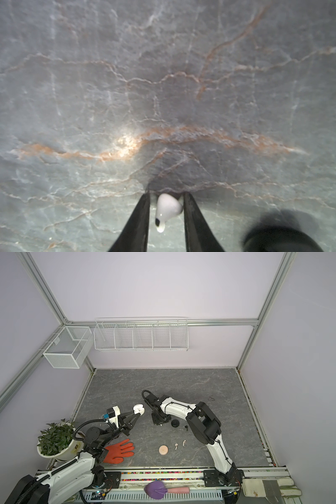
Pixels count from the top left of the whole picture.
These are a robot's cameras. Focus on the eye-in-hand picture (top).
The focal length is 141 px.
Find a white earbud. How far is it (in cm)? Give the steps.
Location: (167, 207)
Opposite edges: (155, 219), (175, 198)
Apparent size = √((175 − 155)² + (219 − 198)²) = 29 px
Physical size ≈ 1.9 cm
Distance = focal length × physical size / apparent size = 141 × 1.9 / 29 = 9.2 cm
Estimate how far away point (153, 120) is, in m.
0.080
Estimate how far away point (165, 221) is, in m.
0.093
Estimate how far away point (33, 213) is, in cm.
10.9
